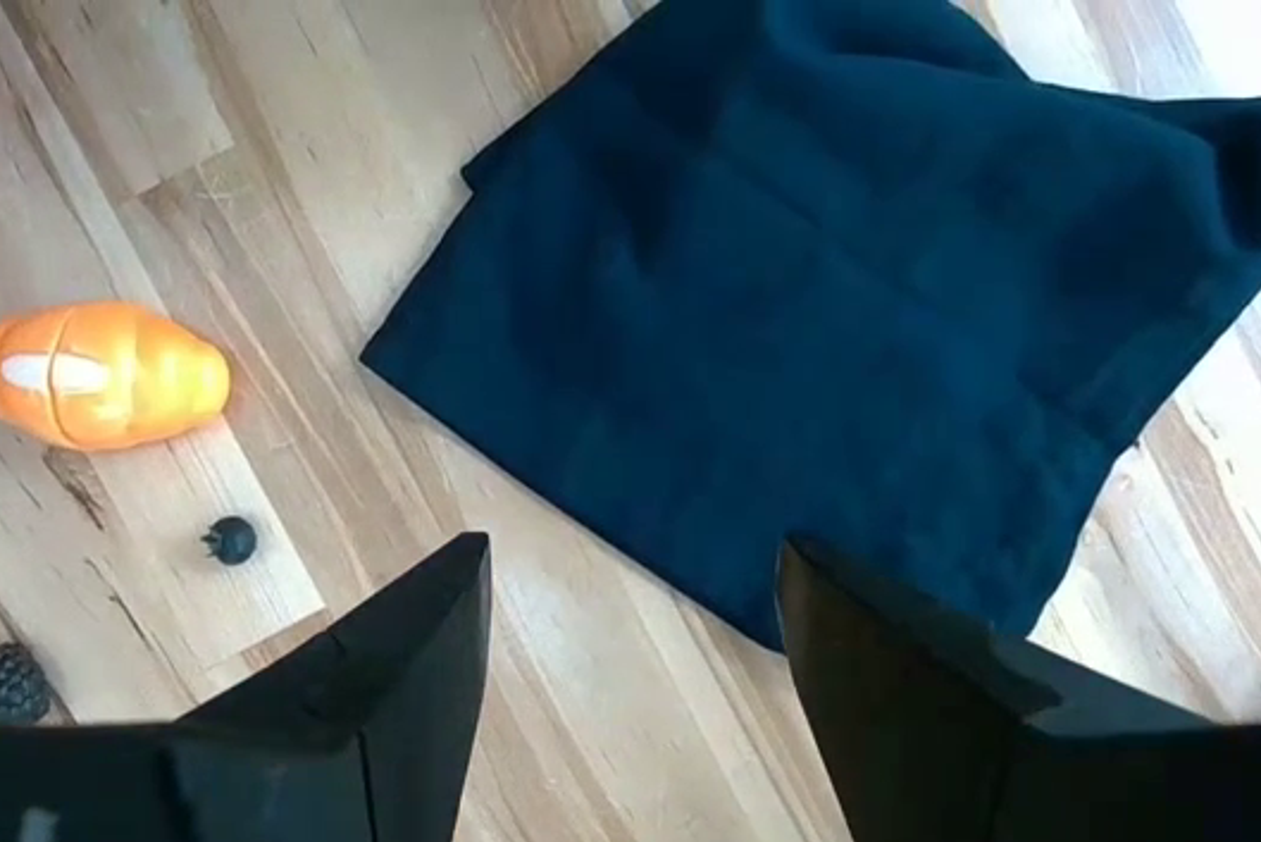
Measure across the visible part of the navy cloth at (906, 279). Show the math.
True span: about 21.5 cm
Endpoints: (595, 59), (1134, 441)
Apparent span = sqrt((1134 - 595)^2 + (441 - 59)^2) = 661 px
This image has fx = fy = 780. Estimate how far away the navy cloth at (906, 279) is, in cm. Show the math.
Depth = focal length * true span / apparent span = 780 * 21.5 / 661 = 25.4 cm
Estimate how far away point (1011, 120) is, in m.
0.22
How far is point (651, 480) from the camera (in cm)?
25.0
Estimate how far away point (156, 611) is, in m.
0.25
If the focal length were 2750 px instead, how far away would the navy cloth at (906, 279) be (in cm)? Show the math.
Depth = focal length * true span / apparent span = 2750 * 21.5 / 661 = 89.4 cm
